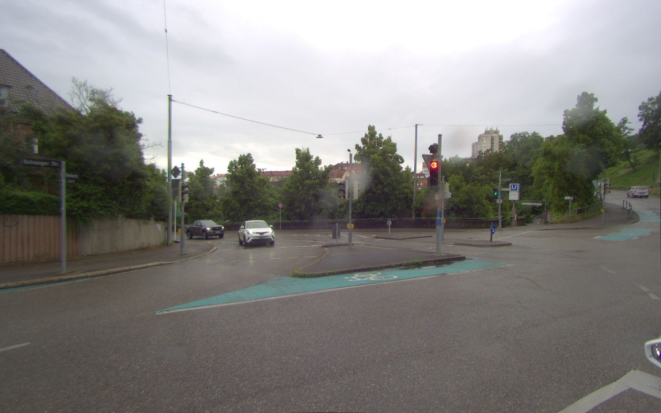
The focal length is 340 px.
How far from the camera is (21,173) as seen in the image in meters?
19.5

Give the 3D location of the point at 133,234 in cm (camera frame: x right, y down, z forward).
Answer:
(-977, 121, 1660)

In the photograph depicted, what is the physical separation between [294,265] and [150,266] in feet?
16.6

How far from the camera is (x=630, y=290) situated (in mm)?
6410

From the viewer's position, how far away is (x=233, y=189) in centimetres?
4505

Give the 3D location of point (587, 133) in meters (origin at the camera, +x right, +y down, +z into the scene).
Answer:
(24.55, -7.02, 32.75)

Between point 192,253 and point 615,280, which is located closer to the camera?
point 615,280

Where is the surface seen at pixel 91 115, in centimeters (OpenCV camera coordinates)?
(-885, -328, 1239)

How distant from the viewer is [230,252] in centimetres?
1493

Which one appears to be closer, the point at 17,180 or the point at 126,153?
the point at 126,153

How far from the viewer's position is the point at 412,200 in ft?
104

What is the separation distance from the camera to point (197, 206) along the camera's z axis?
4804cm

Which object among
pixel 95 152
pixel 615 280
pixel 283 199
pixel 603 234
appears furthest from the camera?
pixel 283 199

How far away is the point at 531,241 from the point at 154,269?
15.5m

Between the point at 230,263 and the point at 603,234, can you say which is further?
the point at 603,234

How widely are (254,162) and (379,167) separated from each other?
2024 cm

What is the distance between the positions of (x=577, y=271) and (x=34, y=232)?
1685 centimetres

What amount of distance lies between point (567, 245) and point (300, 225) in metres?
28.6

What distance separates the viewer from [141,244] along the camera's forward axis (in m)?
17.4

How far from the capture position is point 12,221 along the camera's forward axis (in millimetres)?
11188

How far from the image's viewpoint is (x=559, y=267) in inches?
357

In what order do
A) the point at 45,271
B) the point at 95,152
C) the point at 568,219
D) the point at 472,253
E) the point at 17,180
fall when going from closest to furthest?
1. the point at 45,271
2. the point at 472,253
3. the point at 95,152
4. the point at 17,180
5. the point at 568,219

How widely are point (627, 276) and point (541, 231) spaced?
47.2 ft
